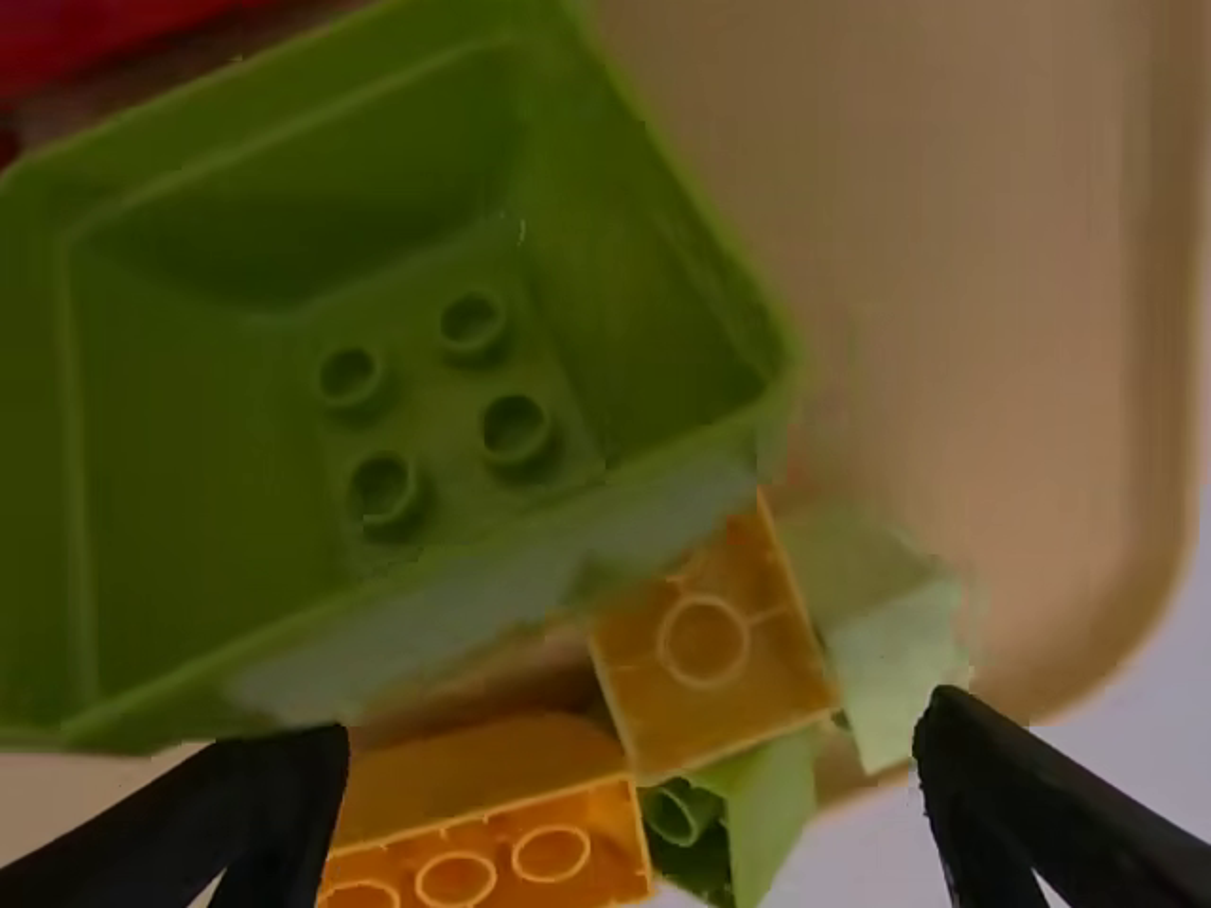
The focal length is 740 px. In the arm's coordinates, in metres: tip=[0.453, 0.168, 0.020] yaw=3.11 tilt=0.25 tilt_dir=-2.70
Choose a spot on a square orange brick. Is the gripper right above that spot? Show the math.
Square orange brick: at (710, 646)
Spot straight below the gripper: (605, 670)
Error right in the image ≈ 0.015 m
Error up in the image ≈ 0.001 m
Image right, in the arm's axes = (cos(yaw), sin(yaw)) = (cos(3.11), sin(3.11)) = (-1.000, 0.032)
Image up, in the arm's axes = (-sin(yaw), cos(yaw)) = (-0.032, -1.000)
Move = error right × image right + error up × image up = 0.015 × (-1.000, 0.032) + 0.001 × (-0.032, -1.000) = (-0.015, -0.001) m
Target = tip + move = (0.453, 0.168) + (-0.015, -0.001) = (0.438, 0.167) m
Distance to move = √((-0.015)² + (-0.001)²) = 0.015 m
Lined up (within 0.02 m)? 0.015 < 0.02, so yes
